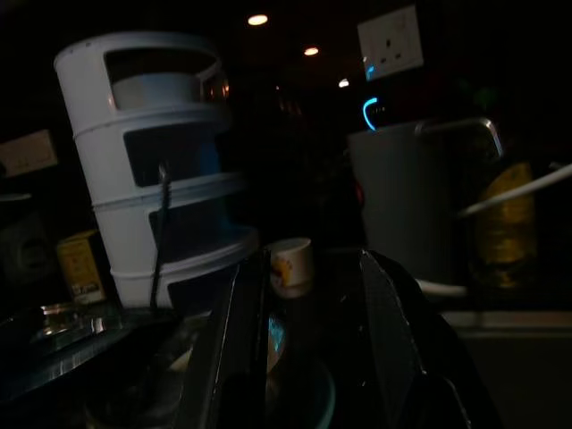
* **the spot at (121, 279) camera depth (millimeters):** 505
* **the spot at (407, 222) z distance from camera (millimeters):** 452
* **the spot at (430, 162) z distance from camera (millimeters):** 440
